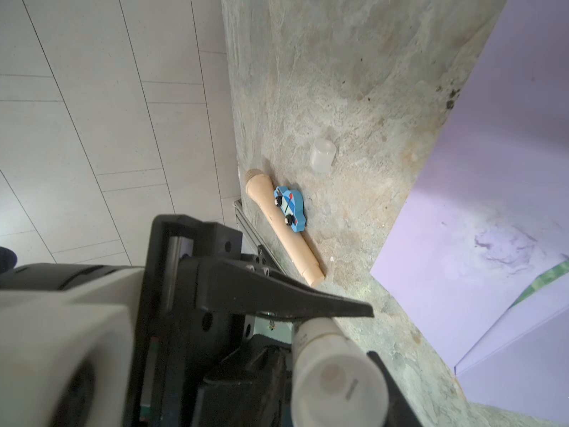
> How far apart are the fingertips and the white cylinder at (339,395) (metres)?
Around 0.024 metres, I'd say.
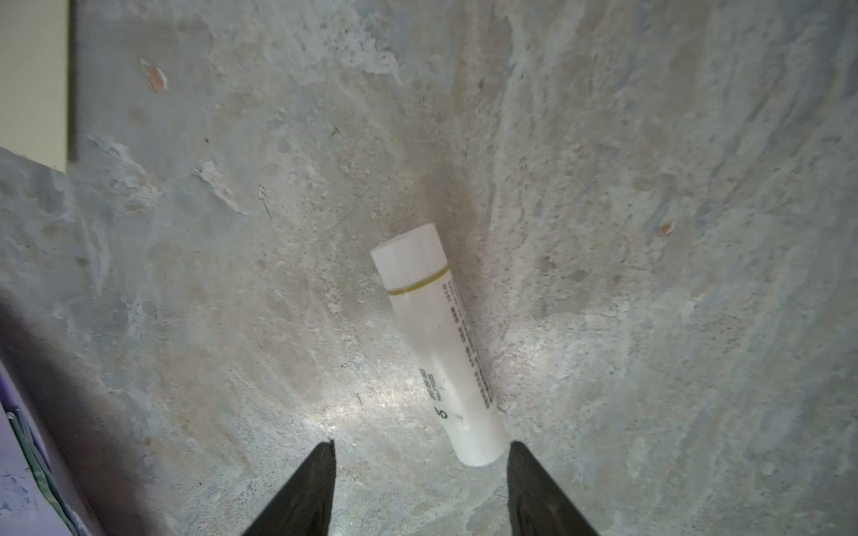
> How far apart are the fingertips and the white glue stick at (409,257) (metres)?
Around 0.061 metres, I'd say.
